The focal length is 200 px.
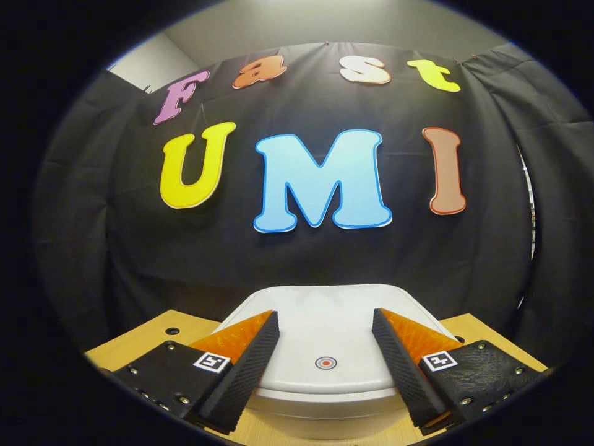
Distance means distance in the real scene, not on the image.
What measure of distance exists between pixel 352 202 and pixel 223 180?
362 millimetres

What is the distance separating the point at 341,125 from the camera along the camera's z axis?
0.46 metres

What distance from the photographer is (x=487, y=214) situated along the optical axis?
1.318ft

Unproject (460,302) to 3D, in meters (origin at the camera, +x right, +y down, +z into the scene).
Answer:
(0.536, 0.306, 0.435)

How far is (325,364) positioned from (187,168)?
0.66 m

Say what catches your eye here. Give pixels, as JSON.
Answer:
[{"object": "white desktop bin", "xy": [324, 334]}]

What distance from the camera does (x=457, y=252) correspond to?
17.15 inches

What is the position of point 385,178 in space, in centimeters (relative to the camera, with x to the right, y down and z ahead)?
(21.9, -12.9, 44.5)

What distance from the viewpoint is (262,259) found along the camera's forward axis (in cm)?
51.3

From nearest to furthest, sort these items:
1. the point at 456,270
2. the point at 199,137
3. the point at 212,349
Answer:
the point at 212,349 → the point at 456,270 → the point at 199,137

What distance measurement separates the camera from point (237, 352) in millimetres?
81

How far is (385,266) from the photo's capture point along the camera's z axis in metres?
0.47

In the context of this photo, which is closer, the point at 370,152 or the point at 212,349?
the point at 212,349

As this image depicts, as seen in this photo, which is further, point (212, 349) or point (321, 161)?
point (321, 161)

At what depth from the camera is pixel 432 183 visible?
1.411 ft

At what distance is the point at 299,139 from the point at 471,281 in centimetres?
73.3

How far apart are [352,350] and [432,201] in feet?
1.60

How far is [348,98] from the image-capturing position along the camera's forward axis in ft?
1.52
